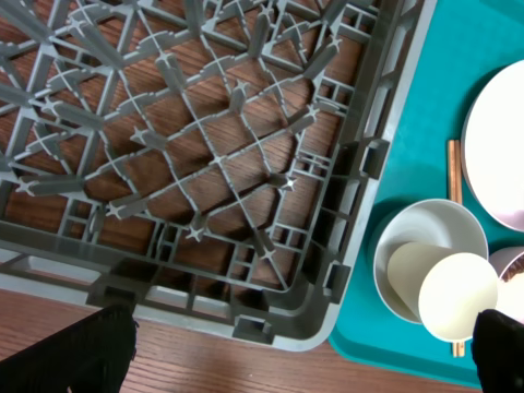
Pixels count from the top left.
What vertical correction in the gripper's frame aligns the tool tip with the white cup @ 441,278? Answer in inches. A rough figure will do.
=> 4 in down
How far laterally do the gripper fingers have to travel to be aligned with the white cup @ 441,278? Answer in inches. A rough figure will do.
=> 4 in to the right
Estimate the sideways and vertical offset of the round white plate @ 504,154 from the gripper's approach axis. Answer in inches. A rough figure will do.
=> 9 in to the right, 2 in down
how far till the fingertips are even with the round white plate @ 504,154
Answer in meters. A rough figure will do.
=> 0.30 m
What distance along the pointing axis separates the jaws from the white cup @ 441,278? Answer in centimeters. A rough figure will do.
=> 16 cm
